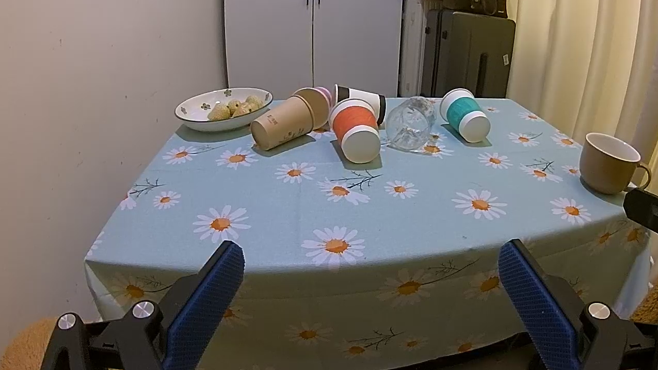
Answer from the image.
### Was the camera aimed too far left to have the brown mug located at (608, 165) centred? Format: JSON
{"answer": "yes"}

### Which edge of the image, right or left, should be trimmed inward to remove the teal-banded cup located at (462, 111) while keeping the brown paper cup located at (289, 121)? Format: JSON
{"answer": "right"}

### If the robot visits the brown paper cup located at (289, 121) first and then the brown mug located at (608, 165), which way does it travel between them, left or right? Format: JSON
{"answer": "right"}

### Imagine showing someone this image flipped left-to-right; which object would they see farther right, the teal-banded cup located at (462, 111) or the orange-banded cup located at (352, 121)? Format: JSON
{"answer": "the orange-banded cup"}

